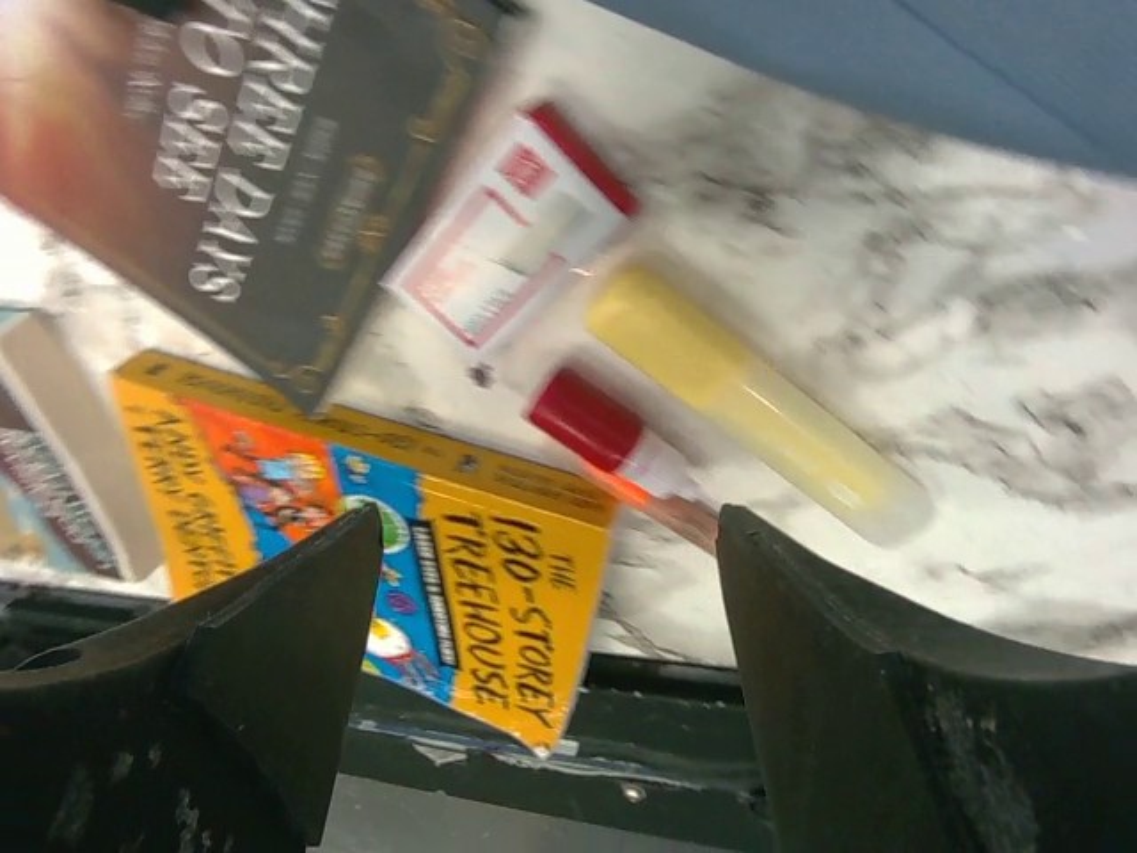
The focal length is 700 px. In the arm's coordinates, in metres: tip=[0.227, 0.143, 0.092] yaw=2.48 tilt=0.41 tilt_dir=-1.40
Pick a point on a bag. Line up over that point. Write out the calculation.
Bag: pixel (924, 54)
Going straight down, the gripper lands at: (635, 354)
Gap right in the image ≈ 0.062 m
Gap up in the image ≈ 0.083 m
Image right, in the arm's axes = (cos(yaw), sin(yaw)) = (cos(2.48), sin(2.48)) = (-0.789, 0.614)
Image up, in the arm's axes = (-sin(yaw), cos(yaw)) = (-0.614, -0.789)
Move = gap right × image right + gap up × image up = 0.062 × (-0.789, 0.614) + 0.083 × (-0.614, -0.789) = (-0.100, -0.027) m
Target = tip + move = (0.227, 0.143) + (-0.100, -0.027) = (0.127, 0.116) m
Distance to move = √((-0.100)² + (-0.027)²) = 0.104 m
Lined up before the move (within 0.02 m)? 0.104 ≥ 0.02, so no
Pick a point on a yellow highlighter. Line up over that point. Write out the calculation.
Yellow highlighter: pixel (747, 409)
Going straight down, the gripper lands at: (635, 354)
Gap right in the image ≈ 0.035 m
Gap up in the image ≈ -0.004 m
Image right, in the arm's axes = (cos(yaw), sin(yaw)) = (cos(2.48), sin(2.48)) = (-0.789, 0.614)
Image up, in the arm's axes = (-sin(yaw), cos(yaw)) = (-0.614, -0.789)
Move = gap right × image right + gap up × image up = 0.035 × (-0.789, 0.614) + (-0.004) × (-0.614, -0.789) = (-0.025, 0.025) m
Target = tip + move = (0.227, 0.143) + (-0.025, 0.025) = (0.202, 0.168) m
Distance to move = √((-0.025)² + 0.025²) = 0.035 m
Lined up before the move (within 0.02 m)? 0.035 ≥ 0.02, so no
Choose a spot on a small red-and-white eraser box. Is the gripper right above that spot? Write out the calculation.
Small red-and-white eraser box: pixel (507, 223)
Going straight down, the gripper lands at: (635, 354)
Gap right in the image ≈ -0.032 m
Gap up in the image ≈ 0.044 m
Image right, in the arm's axes = (cos(yaw), sin(yaw)) = (cos(2.48), sin(2.48)) = (-0.789, 0.614)
Image up, in the arm's axes = (-sin(yaw), cos(yaw)) = (-0.614, -0.789)
Move = gap right × image right + gap up × image up = -0.032 × (-0.789, 0.614) + 0.044 × (-0.614, -0.789) = (-0.002, -0.054) m
Target = tip + move = (0.227, 0.143) + (-0.002, -0.054) = (0.225, 0.089) m
Distance to move = √((-0.002)² + (-0.054)²) = 0.054 m
Lined up (within 0.02 m)? 0.054 ≥ 0.02, so no
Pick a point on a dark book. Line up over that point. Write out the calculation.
Dark book: pixel (267, 160)
Going straight down, the gripper lands at: (635, 354)
Gap right in the image ≈ -0.105 m
Gap up in the image ≈ 0.055 m
Image right, in the arm's axes = (cos(yaw), sin(yaw)) = (cos(2.48), sin(2.48)) = (-0.789, 0.614)
Image up, in the arm's axes = (-sin(yaw), cos(yaw)) = (-0.614, -0.789)
Move = gap right × image right + gap up × image up = -0.105 × (-0.789, 0.614) + 0.055 × (-0.614, -0.789) = (0.049, -0.108) m
Target = tip + move = (0.227, 0.143) + (0.049, -0.108) = (0.276, 0.035) m
Distance to move = √(0.049² + (-0.108)²) = 0.119 m
Lined up before the move (within 0.02 m)? 0.119 ≥ 0.02, so no
